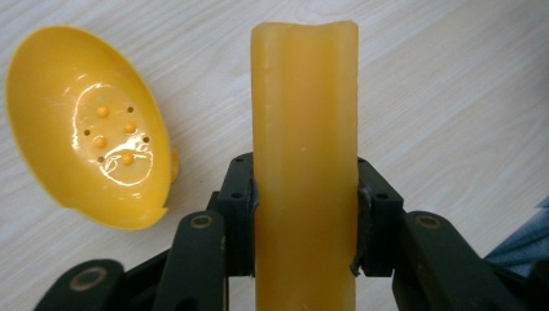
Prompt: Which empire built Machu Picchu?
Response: The Inca Empire

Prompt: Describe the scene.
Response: A black gripper holds a long, translucent yellowish bar above a pale wood-grain surface. A shiny yellow oval dish with small holes and bumps lies to the left. Some blue fabric shows at the right edge.

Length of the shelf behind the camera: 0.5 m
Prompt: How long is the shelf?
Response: The shelf is 0.5 m long.

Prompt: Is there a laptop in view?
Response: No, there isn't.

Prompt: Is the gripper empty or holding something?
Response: The gripper is holding a yellowish-orange bar between its jaws.

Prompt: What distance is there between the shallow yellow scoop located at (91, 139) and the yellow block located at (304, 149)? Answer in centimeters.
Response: around 16.3 cm

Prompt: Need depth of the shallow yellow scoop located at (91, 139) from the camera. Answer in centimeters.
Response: around 18.2 cm

